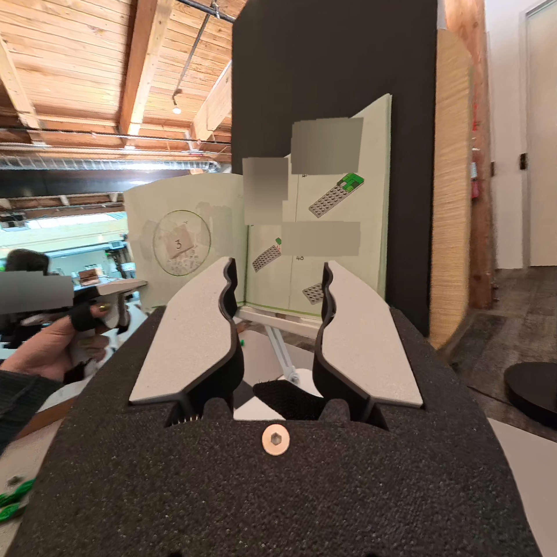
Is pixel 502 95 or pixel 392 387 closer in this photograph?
pixel 392 387

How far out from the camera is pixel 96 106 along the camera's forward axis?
11.846 feet

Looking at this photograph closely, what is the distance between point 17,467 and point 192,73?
14.878 feet

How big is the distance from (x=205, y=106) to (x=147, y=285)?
495.0 cm

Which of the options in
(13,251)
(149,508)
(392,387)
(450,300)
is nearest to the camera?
(149,508)

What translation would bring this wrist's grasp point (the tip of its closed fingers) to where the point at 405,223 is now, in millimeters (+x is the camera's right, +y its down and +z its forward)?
(89, -29, 20)

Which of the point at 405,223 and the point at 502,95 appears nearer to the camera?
the point at 405,223

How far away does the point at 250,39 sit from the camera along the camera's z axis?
328 mm

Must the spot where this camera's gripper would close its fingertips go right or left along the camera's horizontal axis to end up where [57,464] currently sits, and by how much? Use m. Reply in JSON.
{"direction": "left", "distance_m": 0.046}

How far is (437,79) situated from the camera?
152 mm

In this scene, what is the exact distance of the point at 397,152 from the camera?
0.168m

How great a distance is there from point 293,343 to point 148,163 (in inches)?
174.51

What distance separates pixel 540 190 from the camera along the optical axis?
7.776 ft

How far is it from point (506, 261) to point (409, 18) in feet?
11.607

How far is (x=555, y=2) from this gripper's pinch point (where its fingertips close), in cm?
377.8

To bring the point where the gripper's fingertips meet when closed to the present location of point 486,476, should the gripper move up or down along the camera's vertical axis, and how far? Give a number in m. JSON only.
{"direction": "down", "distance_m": 0.050}

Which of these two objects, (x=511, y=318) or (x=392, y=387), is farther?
(x=511, y=318)

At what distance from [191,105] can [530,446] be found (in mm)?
5308

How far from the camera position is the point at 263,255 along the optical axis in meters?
0.283

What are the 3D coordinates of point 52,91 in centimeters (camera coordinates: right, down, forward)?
(-306.1, -253.4, 316.8)

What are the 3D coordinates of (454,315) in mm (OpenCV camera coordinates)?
(108, 23, 144)

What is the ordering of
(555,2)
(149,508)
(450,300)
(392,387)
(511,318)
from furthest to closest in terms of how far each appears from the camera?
(555,2)
(511,318)
(450,300)
(392,387)
(149,508)

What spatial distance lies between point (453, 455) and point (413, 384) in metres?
0.017

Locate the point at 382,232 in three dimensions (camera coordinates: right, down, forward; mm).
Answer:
(77, -34, 172)

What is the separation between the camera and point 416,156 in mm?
160

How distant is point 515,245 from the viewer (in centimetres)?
256.8

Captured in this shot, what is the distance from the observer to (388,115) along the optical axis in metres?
0.172
